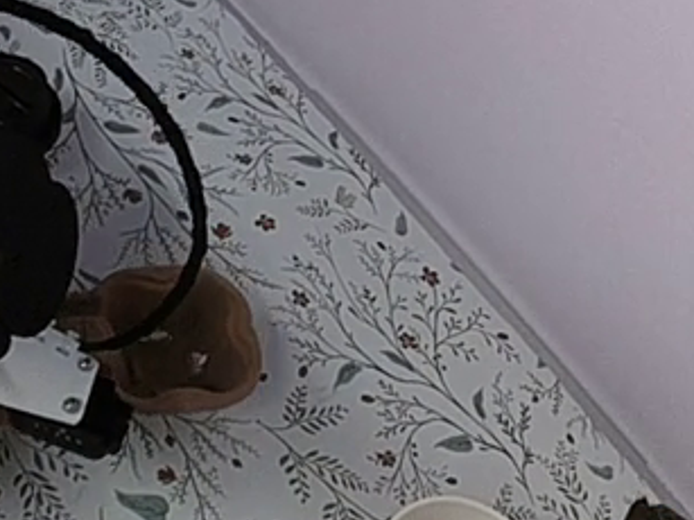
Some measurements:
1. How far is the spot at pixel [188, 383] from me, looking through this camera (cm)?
47.8 centimeters
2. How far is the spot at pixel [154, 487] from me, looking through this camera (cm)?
44.3 centimeters
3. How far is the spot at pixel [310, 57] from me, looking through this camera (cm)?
76.1 centimeters
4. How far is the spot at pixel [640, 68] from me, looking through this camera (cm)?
52.8 centimeters
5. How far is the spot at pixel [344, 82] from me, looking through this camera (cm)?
74.1 centimeters
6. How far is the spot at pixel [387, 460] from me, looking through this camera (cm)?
51.9 centimeters
